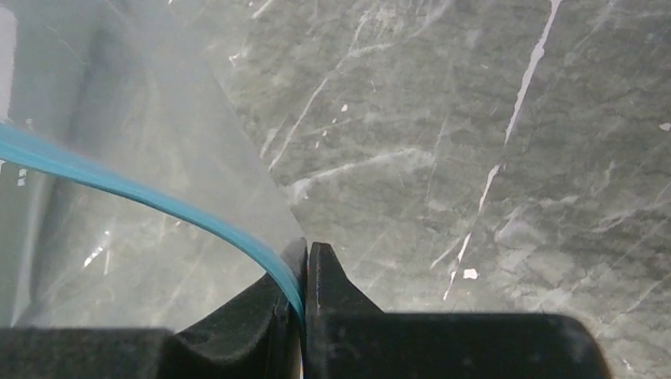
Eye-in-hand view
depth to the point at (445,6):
0.278 meters.
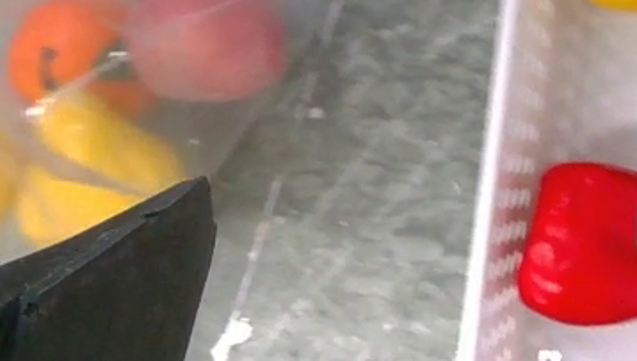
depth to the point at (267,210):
0.434 meters.
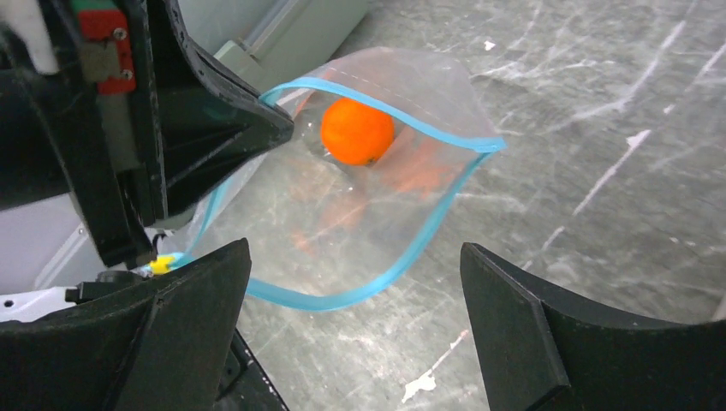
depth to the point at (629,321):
0.071 meters.
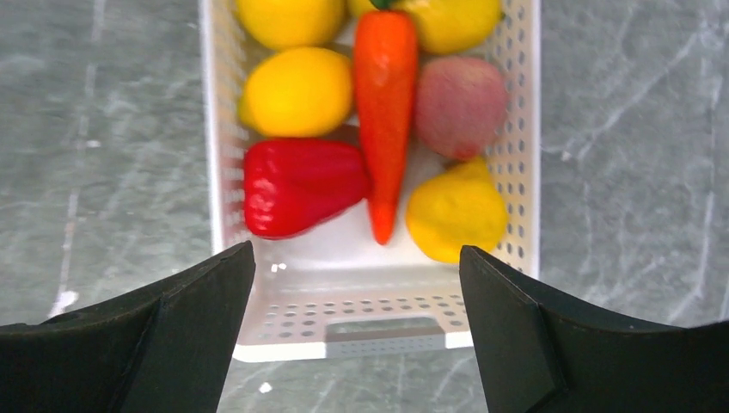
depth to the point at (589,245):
0.344 meters.
